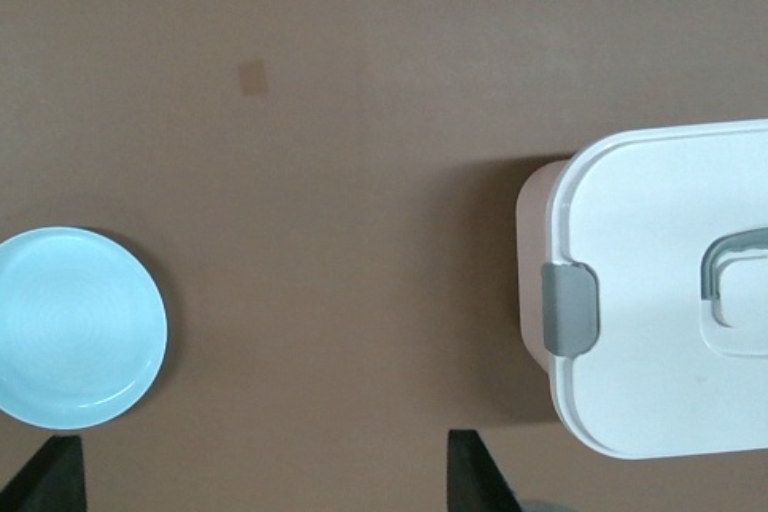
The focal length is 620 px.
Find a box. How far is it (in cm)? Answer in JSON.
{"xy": [686, 285], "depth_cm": 42.2}
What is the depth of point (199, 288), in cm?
56.8
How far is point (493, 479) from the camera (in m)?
0.123
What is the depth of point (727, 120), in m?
0.571
